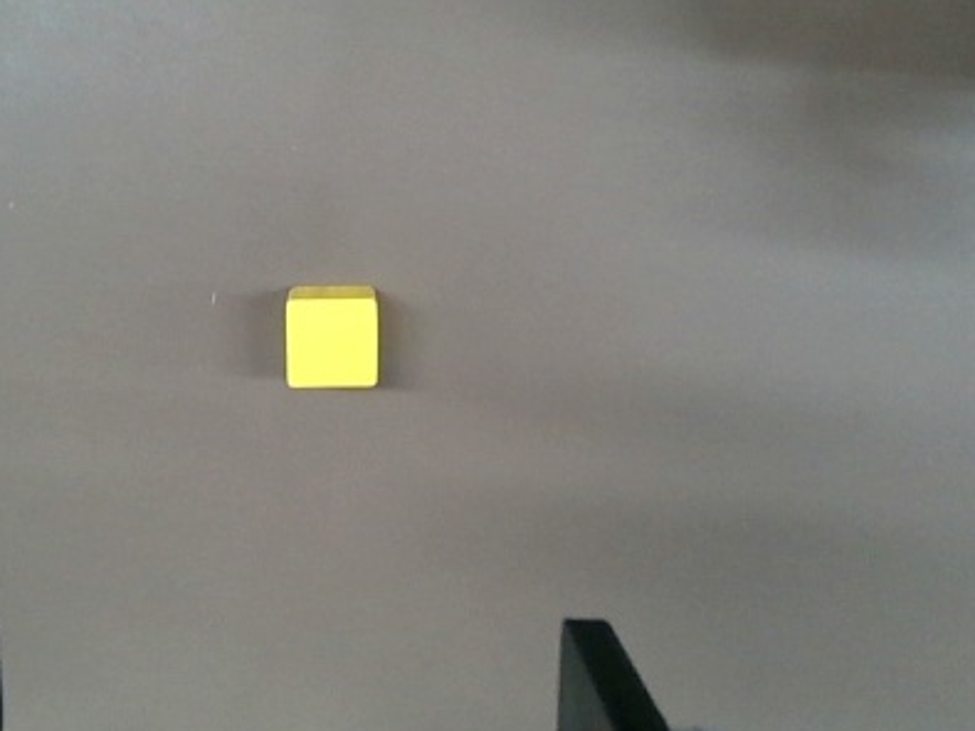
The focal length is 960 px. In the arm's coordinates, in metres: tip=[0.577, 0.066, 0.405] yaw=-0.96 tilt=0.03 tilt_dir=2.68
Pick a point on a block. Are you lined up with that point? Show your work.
Block: pixel (331, 342)
Going straight down, the gripper lands at: (341, 319)
Error right in the image ≈ -0.006 m
Error up in the image ≈ -0.013 m
Image right, in the arm's axes = (cos(yaw), sin(yaw)) = (cos(-0.96), sin(-0.96)) = (0.574, -0.819)
Image up, in the arm's axes = (-sin(yaw), cos(yaw)) = (0.819, 0.574)
Move = error right × image right + error up × image up = -0.006 × (0.574, -0.819) + (-0.013) × (0.819, 0.574) = (-0.014, -0.003) m
New position = tip + move = (0.577, 0.066) + (-0.014, -0.003) = (0.563, 0.063) m
Distance to move = √((-0.014)² + (-0.003)²) = 0.014 m
Lined up (within 0.02 m)? 0.014 < 0.02, so yes
